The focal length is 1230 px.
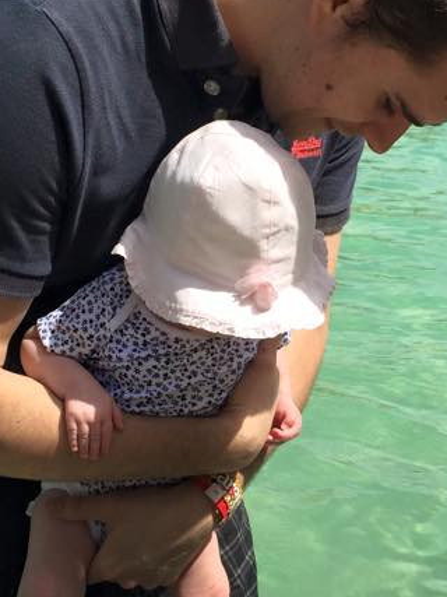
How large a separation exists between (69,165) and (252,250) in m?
0.28

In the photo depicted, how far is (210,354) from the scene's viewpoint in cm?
179

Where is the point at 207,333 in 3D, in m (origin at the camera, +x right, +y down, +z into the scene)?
(-0.02, 0.05, 1.76)

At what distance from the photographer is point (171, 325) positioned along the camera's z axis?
1756mm

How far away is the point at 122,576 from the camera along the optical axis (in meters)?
1.86

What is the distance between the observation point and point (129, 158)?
165cm

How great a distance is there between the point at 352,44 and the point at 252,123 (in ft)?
0.69

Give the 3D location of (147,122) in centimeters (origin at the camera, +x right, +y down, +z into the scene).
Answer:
(-10, -23, 165)

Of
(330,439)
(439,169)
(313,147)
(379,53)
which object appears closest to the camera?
(379,53)

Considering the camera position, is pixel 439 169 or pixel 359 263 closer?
pixel 359 263

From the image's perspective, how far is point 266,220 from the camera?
167cm

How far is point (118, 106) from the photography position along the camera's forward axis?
1605mm

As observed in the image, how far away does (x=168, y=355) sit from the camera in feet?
5.83

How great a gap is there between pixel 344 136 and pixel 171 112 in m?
0.45

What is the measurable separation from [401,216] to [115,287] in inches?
220

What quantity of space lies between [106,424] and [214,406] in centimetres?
20

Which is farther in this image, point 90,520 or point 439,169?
point 439,169

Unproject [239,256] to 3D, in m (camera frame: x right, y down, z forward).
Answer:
(0.02, -0.06, 1.69)

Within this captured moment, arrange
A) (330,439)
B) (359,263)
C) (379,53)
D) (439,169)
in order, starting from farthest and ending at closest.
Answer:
(439,169), (359,263), (330,439), (379,53)

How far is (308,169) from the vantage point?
76.3 inches

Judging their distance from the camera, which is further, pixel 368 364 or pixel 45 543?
pixel 368 364

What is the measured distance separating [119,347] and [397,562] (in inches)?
83.5

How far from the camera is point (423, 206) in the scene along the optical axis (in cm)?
741
